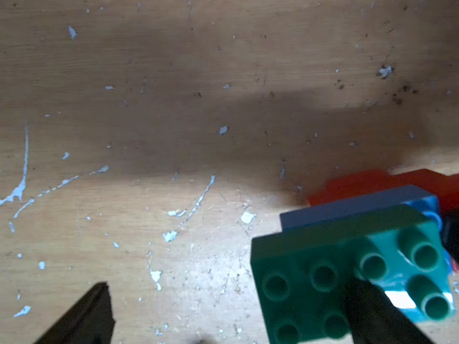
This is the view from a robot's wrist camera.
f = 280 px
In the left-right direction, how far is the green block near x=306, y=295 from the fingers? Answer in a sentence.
The left/right displacement of the green block near x=306, y=295 relative to the tool tip is 2.5 cm right.
